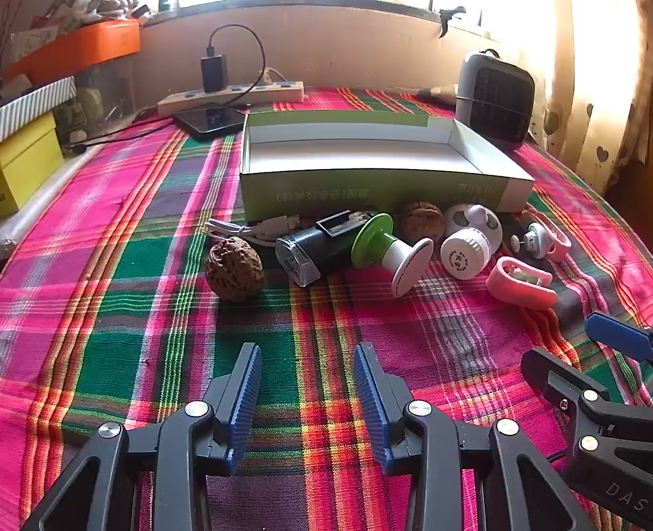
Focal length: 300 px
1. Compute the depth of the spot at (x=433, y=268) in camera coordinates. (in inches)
6.8
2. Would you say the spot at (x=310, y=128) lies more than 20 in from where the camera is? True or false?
false
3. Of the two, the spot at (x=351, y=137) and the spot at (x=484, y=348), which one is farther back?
spot at (x=351, y=137)
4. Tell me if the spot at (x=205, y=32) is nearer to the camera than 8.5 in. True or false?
false
